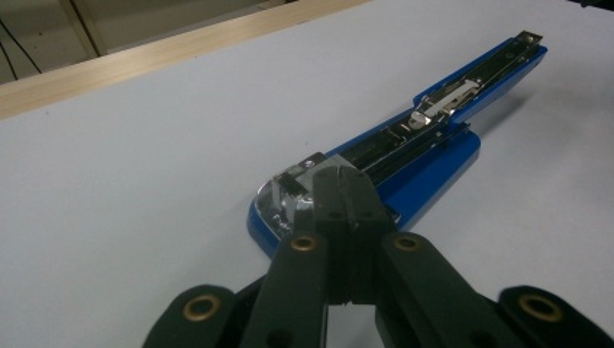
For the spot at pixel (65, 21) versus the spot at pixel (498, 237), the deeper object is the spot at pixel (65, 21).
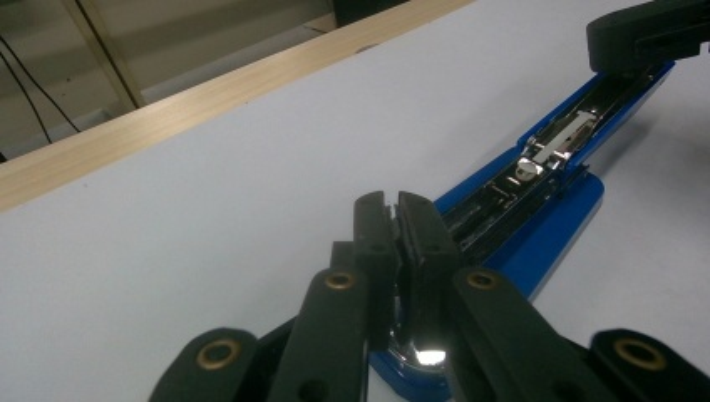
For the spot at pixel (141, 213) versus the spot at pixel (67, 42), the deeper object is the spot at pixel (67, 42).
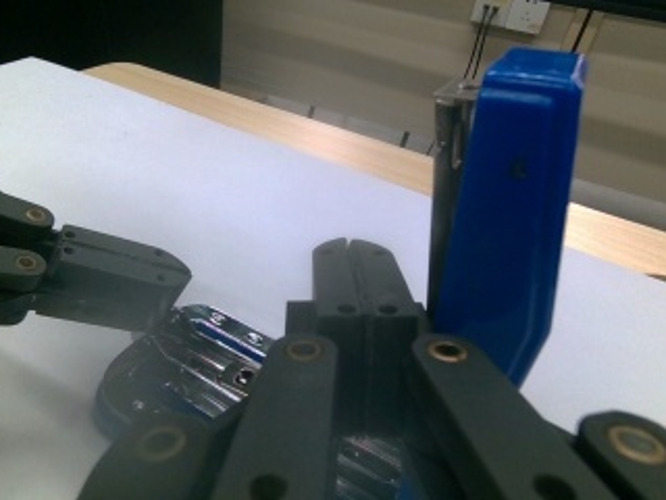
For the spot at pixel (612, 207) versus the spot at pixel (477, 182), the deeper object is the spot at pixel (612, 207).
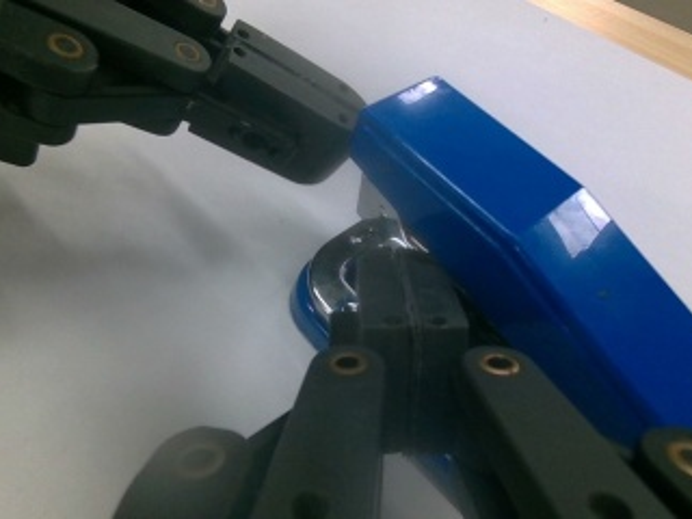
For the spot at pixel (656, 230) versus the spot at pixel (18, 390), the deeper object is the spot at pixel (656, 230).
